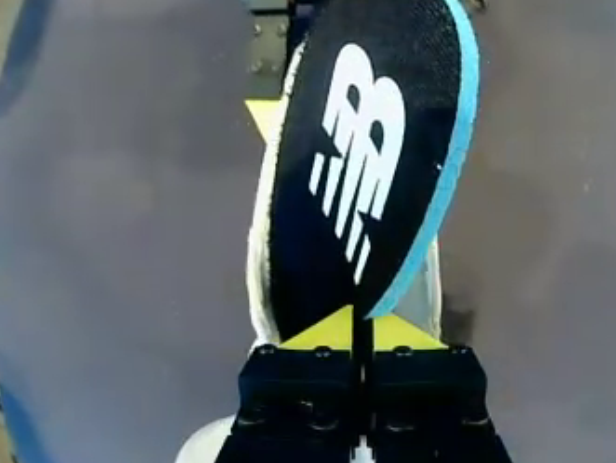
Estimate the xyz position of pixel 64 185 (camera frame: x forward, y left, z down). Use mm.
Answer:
(285, 208, -29)

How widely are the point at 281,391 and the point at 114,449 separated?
0.328 meters

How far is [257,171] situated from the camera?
25.5cm

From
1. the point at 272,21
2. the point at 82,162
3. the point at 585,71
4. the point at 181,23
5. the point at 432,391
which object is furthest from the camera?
the point at 82,162

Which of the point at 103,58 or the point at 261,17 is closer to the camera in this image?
the point at 261,17

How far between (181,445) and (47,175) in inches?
9.81

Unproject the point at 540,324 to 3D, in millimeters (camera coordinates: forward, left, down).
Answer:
(230, -154, 70)

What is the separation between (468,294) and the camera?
0.779 feet

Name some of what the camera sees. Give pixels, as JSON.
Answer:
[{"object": "insole", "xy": [373, 144]}]

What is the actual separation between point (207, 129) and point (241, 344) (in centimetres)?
15.0

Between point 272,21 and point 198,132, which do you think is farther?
point 198,132

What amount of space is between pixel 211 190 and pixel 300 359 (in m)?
0.193

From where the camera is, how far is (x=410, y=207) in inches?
3.48

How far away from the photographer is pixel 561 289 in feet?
0.741

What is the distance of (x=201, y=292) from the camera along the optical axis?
0.267m

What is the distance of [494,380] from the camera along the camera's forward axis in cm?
23.7

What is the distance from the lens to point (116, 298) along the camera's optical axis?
28.1cm

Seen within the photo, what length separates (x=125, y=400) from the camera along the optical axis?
28.6cm
